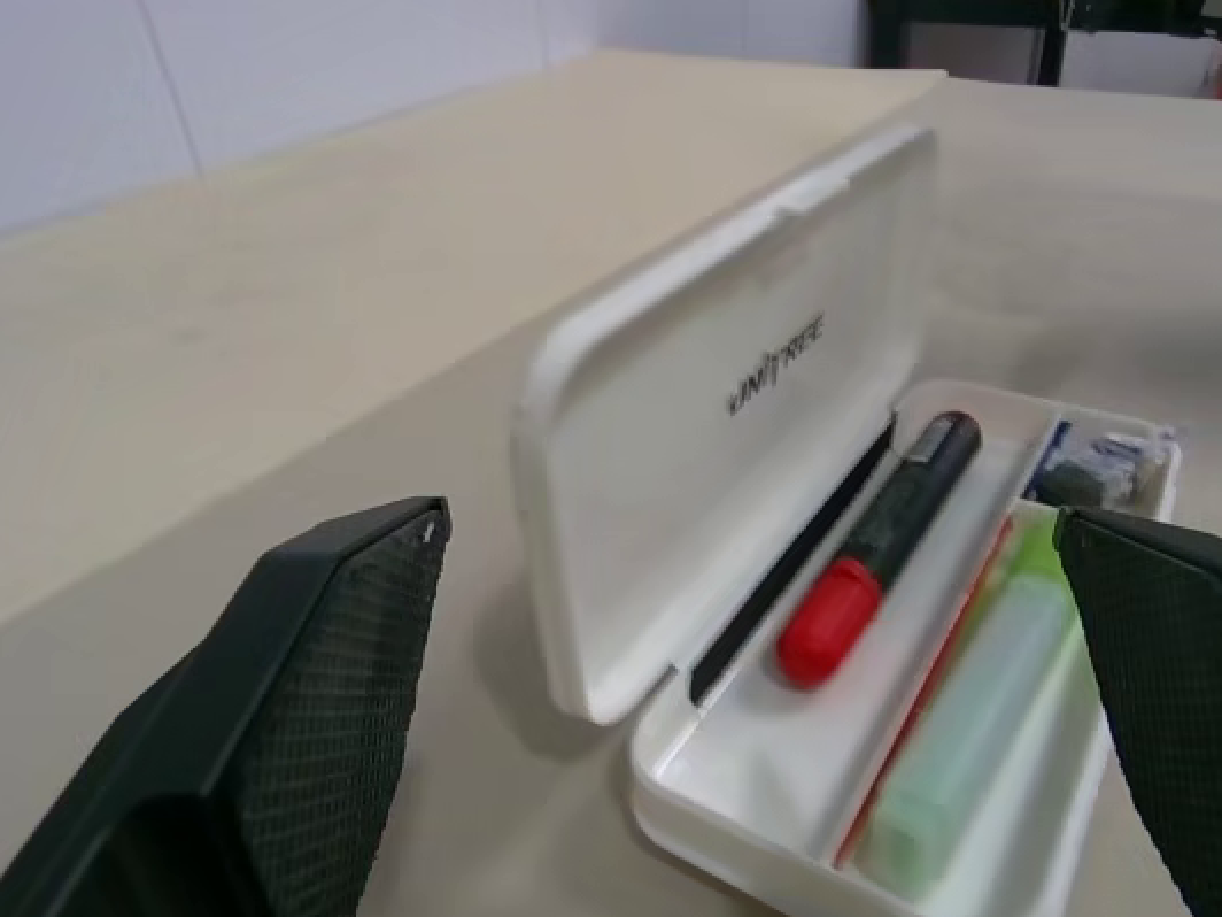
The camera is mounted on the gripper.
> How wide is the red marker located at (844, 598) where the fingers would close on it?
Somewhere near 1.6 centimetres.
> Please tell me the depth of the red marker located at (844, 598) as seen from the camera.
Close to 22.6 centimetres.
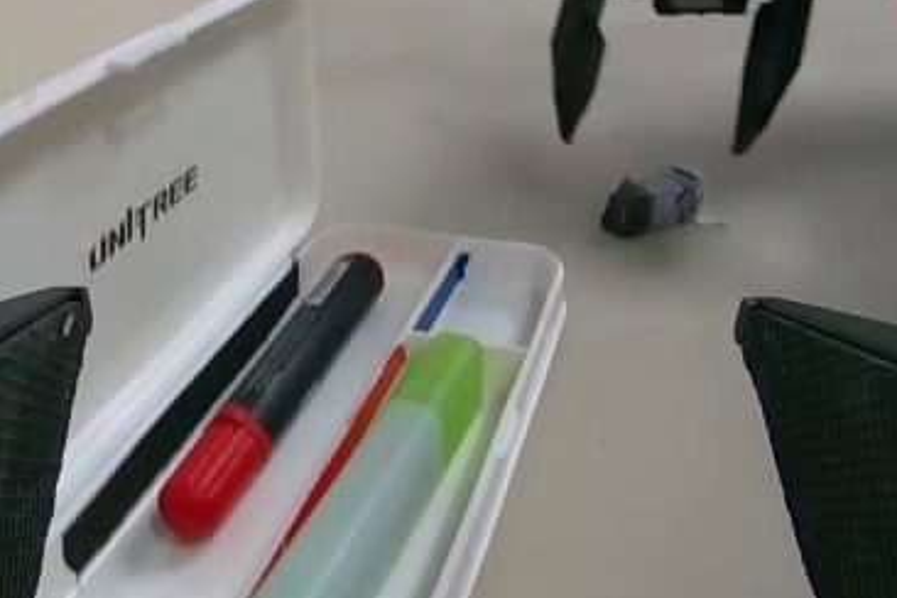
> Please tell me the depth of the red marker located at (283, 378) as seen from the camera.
Close to 26.2 centimetres.
